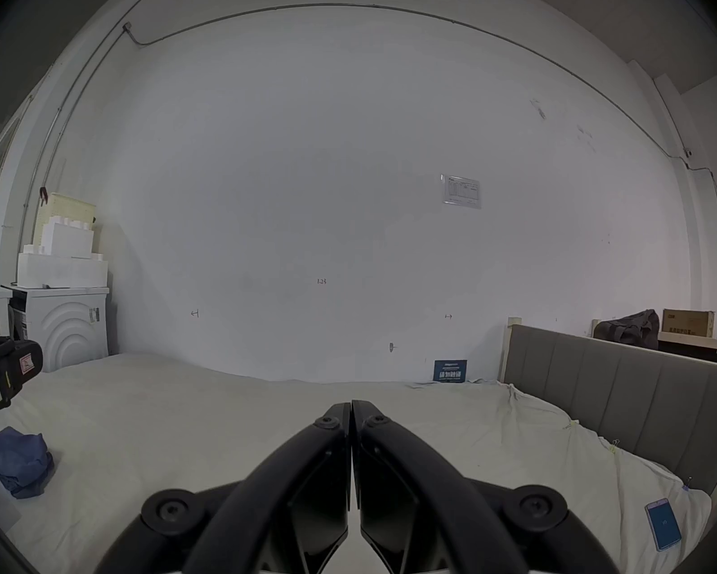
Of the spot at pixel (182, 263) and the spot at pixel (504, 414), which sits deeper in the scene? Reply in plain English. The spot at pixel (182, 263), I'd say.
Compute the depth of the spot at pixel (388, 333) in camera coordinates. Reply in plain English. 116.8 cm or so.
depth of the spot at pixel (324, 149)
Reply in plain English. Estimated at 116.6 cm.
How far away does the spot at pixel (275, 267) sit from the point where this was shot? Reply in plain English. I'd estimate 114.7 cm.
In this picture, how far from the camera is the spot at pixel (517, 263)? Reply in plain English. Roughly 121.4 cm from the viewpoint.
Work out how far the spot at pixel (340, 293) is from the spot at pixel (324, 149). Reply in plain English. roughly 72.5 cm
